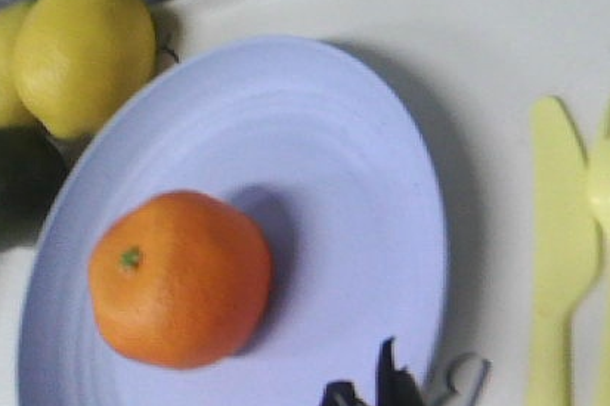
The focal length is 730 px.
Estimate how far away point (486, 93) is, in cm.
27.4
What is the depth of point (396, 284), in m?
0.276
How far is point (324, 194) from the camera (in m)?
0.306
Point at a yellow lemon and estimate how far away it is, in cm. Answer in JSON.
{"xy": [86, 46], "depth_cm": 34.1}
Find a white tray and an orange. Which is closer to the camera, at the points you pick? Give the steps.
White tray: at (497, 5), depth ~ 28.1 cm
Orange: at (180, 267), depth ~ 25.5 cm
Compare the depths: 25.5 < 28.1
Answer: orange
